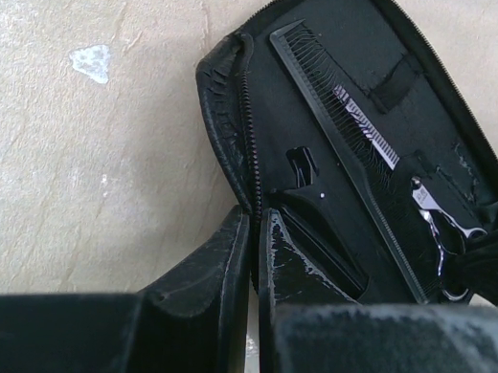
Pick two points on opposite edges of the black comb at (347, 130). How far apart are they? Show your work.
True span ≈ 16.8 cm
Endpoints: (289, 25), (438, 292)
Span in the image = √((438 − 289)² + (292 − 25)²) = 306 px
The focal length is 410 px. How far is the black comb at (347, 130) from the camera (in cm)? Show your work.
Distance from the camera = focal length × true span / span in the image = 410 × 16.8 / 306 = 22.5 cm
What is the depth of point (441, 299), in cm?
22.6
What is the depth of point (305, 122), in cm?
21.6
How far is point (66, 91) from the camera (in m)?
0.172
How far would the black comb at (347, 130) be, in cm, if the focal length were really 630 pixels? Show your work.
Distance from the camera = focal length × true span / span in the image = 630 × 16.8 / 306 = 34.6 cm
